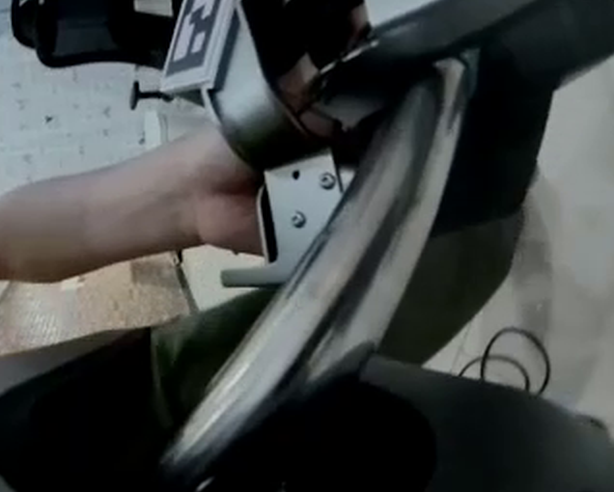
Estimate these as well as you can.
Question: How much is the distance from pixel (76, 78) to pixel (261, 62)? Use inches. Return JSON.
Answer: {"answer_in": 89.7}

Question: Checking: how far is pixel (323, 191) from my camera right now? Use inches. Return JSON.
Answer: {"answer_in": 5.4}

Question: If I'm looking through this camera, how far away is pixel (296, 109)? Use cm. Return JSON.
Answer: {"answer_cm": 11.7}

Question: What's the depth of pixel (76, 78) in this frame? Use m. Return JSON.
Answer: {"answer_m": 1.377}

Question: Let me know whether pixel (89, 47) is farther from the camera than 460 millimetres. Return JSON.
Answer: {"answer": true}

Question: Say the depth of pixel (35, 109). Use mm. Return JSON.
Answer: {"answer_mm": 1292}

